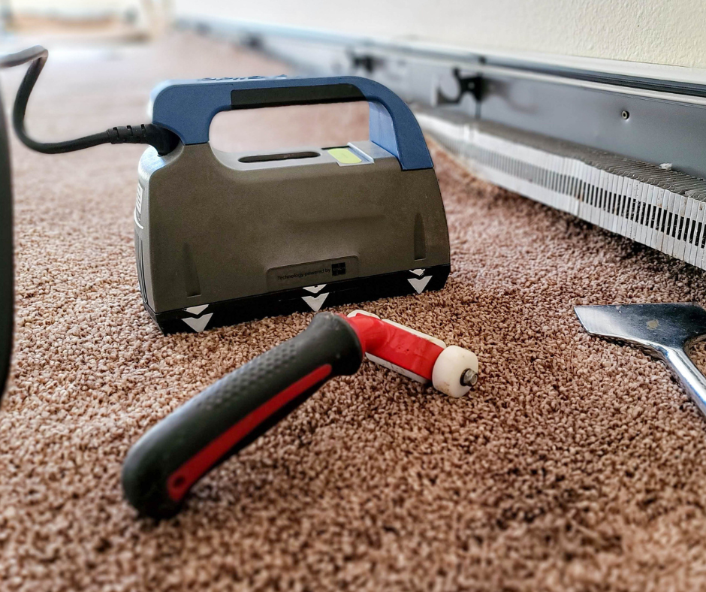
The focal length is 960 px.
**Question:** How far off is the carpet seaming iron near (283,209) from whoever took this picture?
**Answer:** 65.2 cm

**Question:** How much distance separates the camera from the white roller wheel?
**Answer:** 58.4 cm

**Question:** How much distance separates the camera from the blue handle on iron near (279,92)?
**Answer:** 65.6 cm

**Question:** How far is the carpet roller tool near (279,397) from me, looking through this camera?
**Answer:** 52.3 cm

